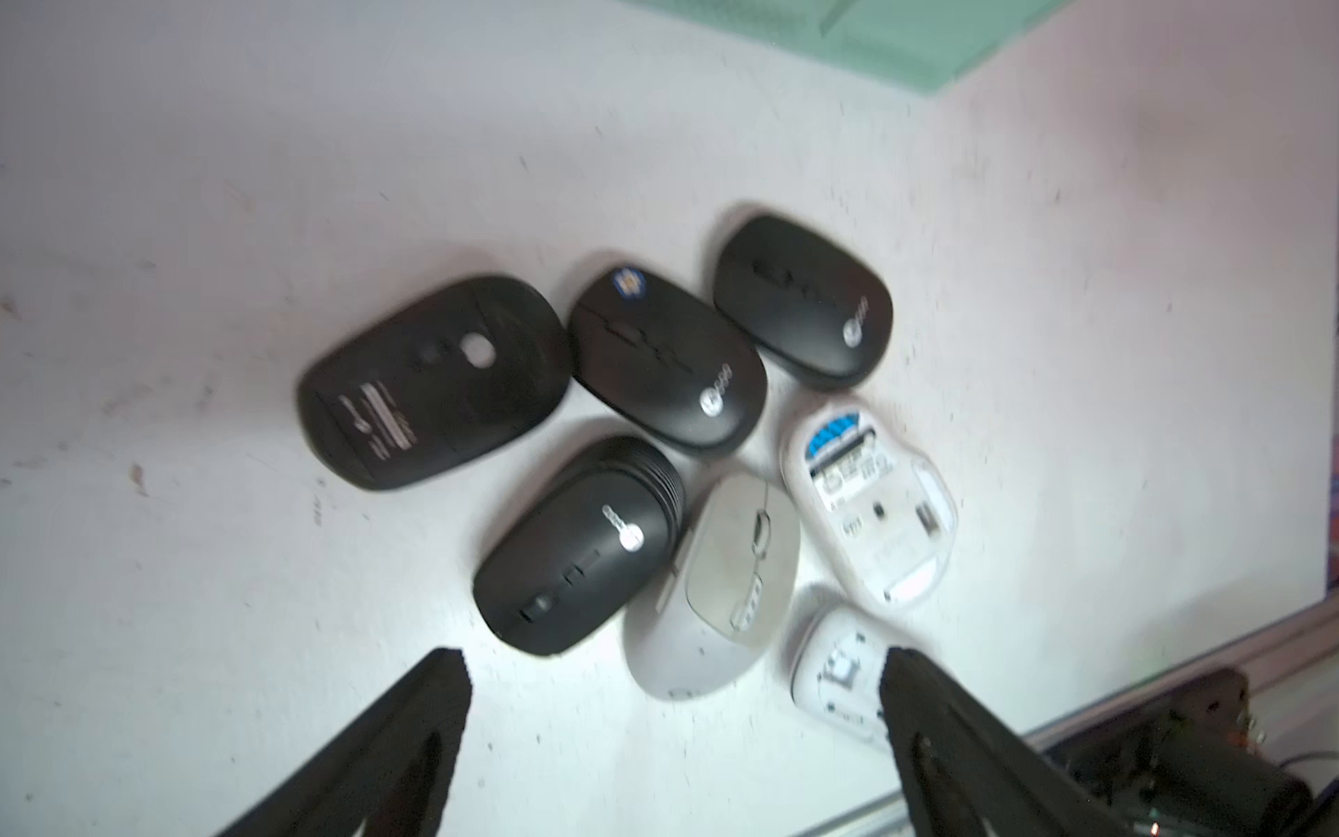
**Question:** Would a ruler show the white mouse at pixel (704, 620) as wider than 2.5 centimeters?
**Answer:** yes

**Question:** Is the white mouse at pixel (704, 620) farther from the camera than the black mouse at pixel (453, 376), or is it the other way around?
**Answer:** white mouse

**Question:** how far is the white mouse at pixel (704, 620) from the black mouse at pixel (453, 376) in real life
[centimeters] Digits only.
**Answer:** 13.4

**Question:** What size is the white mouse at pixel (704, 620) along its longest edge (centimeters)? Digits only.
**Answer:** 10.6

